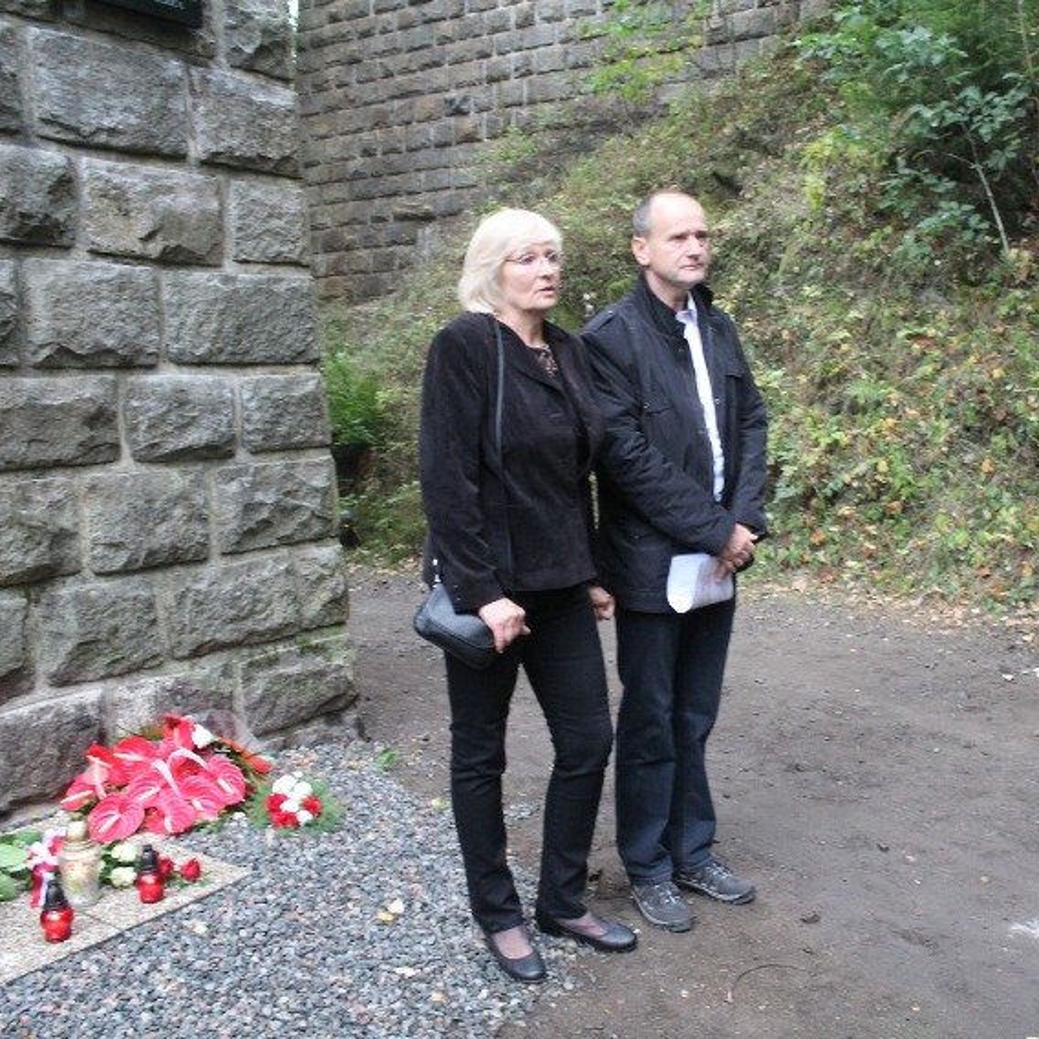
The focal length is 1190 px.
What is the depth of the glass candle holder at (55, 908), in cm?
312.7
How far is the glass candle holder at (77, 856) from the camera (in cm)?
334.0
